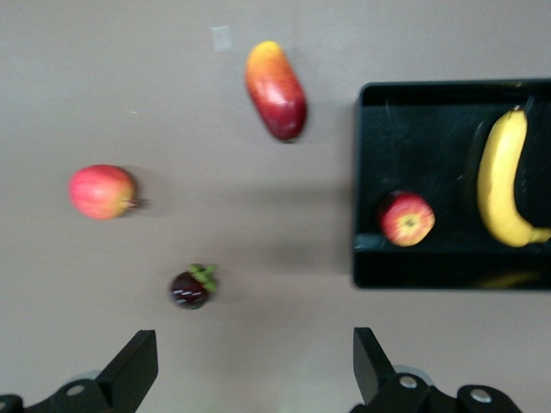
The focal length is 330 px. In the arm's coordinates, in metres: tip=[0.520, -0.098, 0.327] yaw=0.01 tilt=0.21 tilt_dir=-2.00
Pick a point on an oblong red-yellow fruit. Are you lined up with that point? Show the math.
Oblong red-yellow fruit: pixel (274, 88)
Where the gripper would land: (291, 188)
Error right in the picture ~ -0.018 m
Error up in the picture ~ 0.135 m
Picture right, in the arm's axes = (cos(yaw), sin(yaw)) = (cos(0.01), sin(0.01)) = (1.000, 0.010)
Picture up, in the arm's axes = (-sin(yaw), cos(yaw)) = (-0.010, 1.000)
Move = error right * picture right + error up * picture up = -0.018 * (1.000, 0.010) + 0.135 * (-0.010, 1.000) = (-0.019, 0.135) m
New position = tip + move = (0.520, -0.098) + (-0.019, 0.135) = (0.501, 0.037) m
Length of the move = sqrt((-0.019)**2 + 0.135**2) = 0.136 m
Lined up (within 0.02 m)? 0.136 >= 0.02, so no
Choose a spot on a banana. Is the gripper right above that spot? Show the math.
Banana: pixel (508, 227)
Where the gripper would land: (291, 188)
Error right in the picture ~ 0.290 m
Error up in the picture ~ -0.045 m
Picture right, in the arm's axes = (cos(yaw), sin(yaw)) = (cos(0.01), sin(0.01)) = (1.000, 0.010)
Picture up, in the arm's axes = (-sin(yaw), cos(yaw)) = (-0.010, 1.000)
Move = error right * picture right + error up * picture up = 0.290 * (1.000, 0.010) + (-0.045) * (-0.010, 1.000) = (0.290, -0.042) m
New position = tip + move = (0.520, -0.098) + (0.290, -0.042) = (0.810, -0.140) m
Length of the move = sqrt(0.290**2 + (-0.042)**2) = 0.293 m
Lined up (within 0.02 m)? 0.293 >= 0.02, so no
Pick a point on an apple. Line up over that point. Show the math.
Apple: pixel (406, 218)
Where the gripper would land: (291, 188)
Error right in the picture ~ 0.147 m
Error up in the picture ~ -0.024 m
Picture right, in the arm's axes = (cos(yaw), sin(yaw)) = (cos(0.01), sin(0.01)) = (1.000, 0.010)
Picture up, in the arm's axes = (-sin(yaw), cos(yaw)) = (-0.010, 1.000)
Move = error right * picture right + error up * picture up = 0.147 * (1.000, 0.010) + (-0.024) * (-0.010, 1.000) = (0.147, -0.023) m
New position = tip + move = (0.520, -0.098) + (0.147, -0.023) = (0.667, -0.121) m
Length of the move = sqrt(0.147**2 + (-0.023)**2) = 0.149 m
Lined up to begin with (within 0.02 m)? 0.149 >= 0.02, so no
